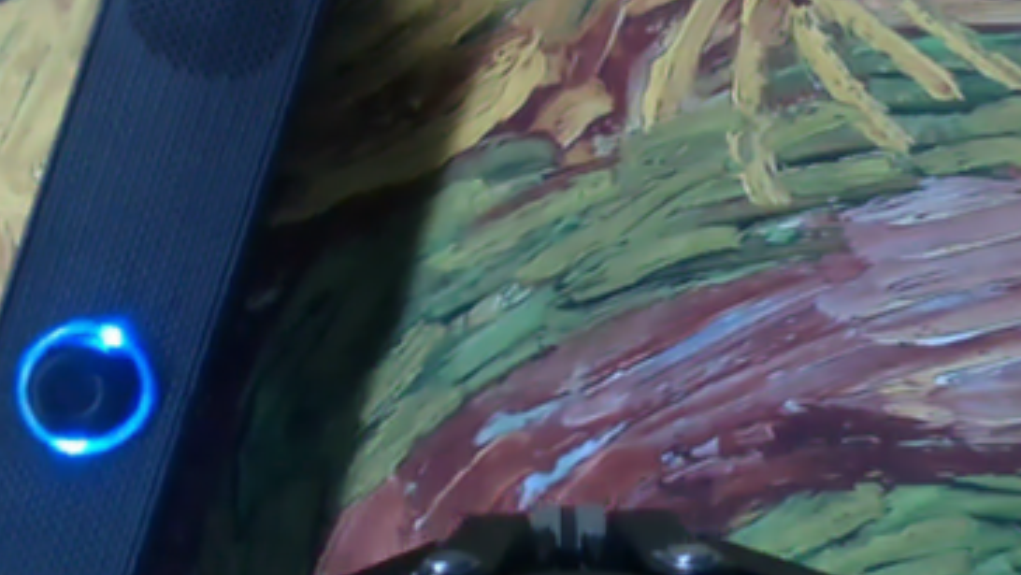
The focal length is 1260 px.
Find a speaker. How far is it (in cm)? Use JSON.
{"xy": [119, 312], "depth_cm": 35.3}
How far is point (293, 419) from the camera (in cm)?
40.8
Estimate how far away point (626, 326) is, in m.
0.409
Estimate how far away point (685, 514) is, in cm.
40.7
